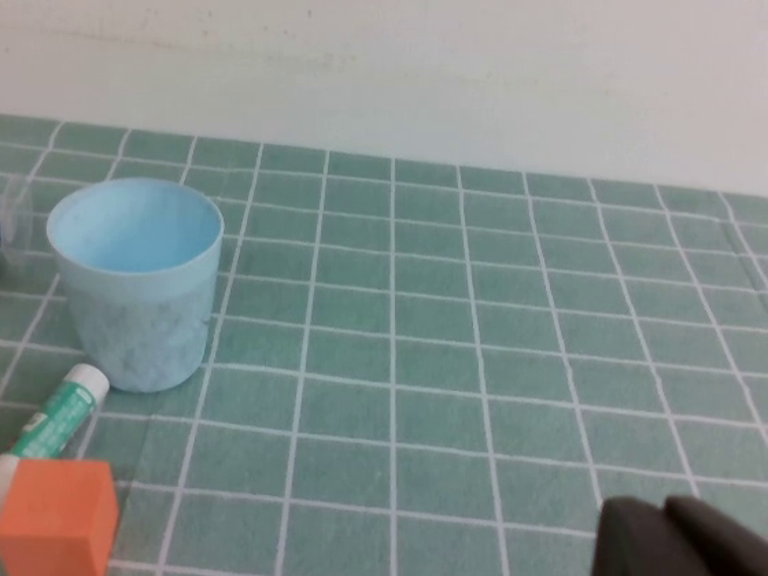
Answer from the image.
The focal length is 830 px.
[request] Ignoring the half of the frame that the light blue cup is in, which half remains to look at, right or left?
[reply] right
[request] For someone facing the lens head-on, which arm, right or left, would have to reach across their body to touch the light blue cup?
[reply] left
